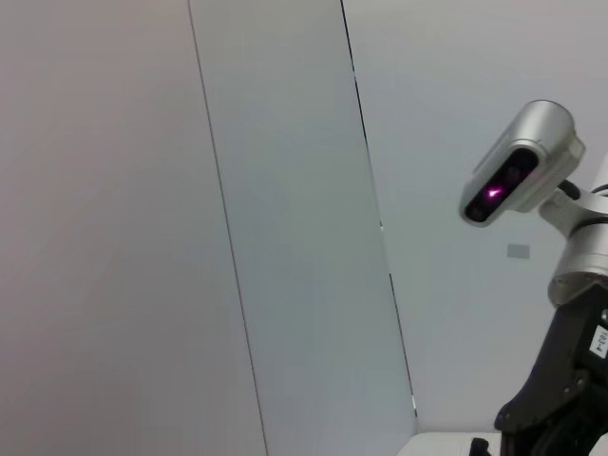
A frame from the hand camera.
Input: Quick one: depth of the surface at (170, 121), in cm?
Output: 56.2 cm
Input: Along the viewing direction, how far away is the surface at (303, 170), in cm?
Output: 76.1 cm
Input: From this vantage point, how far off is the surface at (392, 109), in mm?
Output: 903 mm
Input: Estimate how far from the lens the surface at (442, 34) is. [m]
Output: 0.854 m
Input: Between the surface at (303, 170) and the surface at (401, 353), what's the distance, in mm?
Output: 361 mm
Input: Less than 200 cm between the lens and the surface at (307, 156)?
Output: yep
